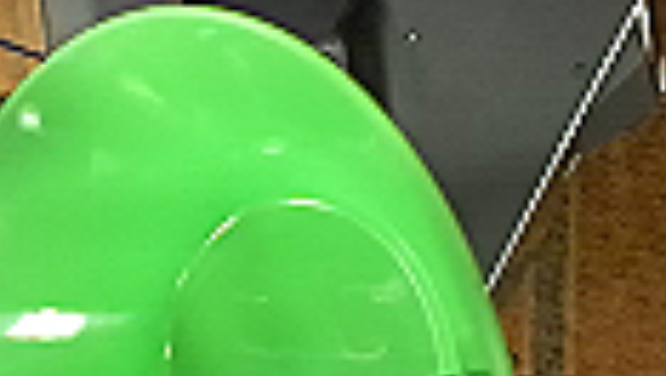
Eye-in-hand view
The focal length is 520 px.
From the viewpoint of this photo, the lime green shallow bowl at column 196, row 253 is 19.7 centimetres away.
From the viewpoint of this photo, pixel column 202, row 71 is 15.5 centimetres away.
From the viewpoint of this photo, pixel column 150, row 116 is 17.0 centimetres away.
